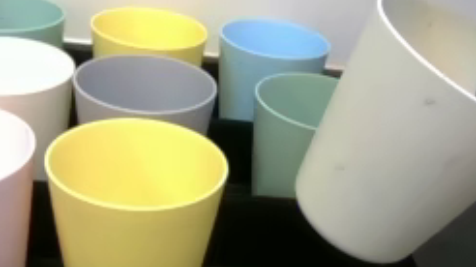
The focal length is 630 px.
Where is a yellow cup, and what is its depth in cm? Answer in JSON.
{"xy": [134, 169], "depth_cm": 30.4}
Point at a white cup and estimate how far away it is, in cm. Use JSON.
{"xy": [415, 149], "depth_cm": 20.8}
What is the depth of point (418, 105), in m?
0.20
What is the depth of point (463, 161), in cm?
20.5
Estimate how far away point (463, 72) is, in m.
0.24
